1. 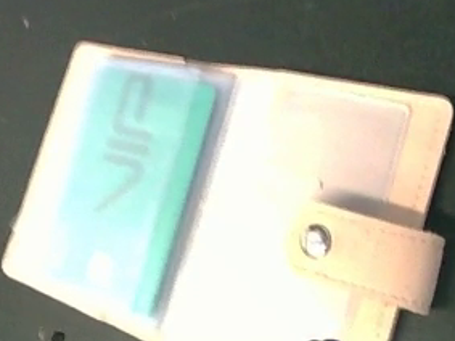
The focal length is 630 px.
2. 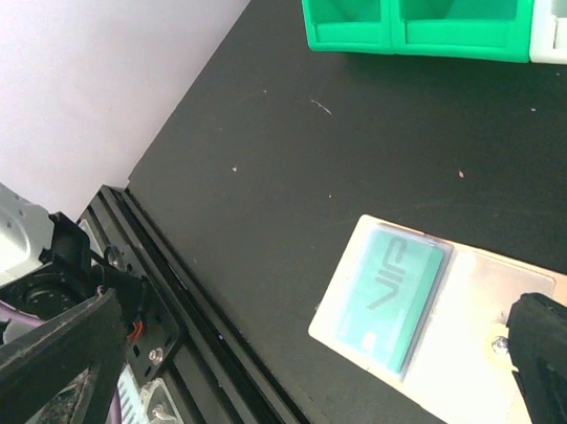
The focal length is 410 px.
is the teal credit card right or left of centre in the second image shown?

right

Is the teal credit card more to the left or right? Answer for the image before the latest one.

left

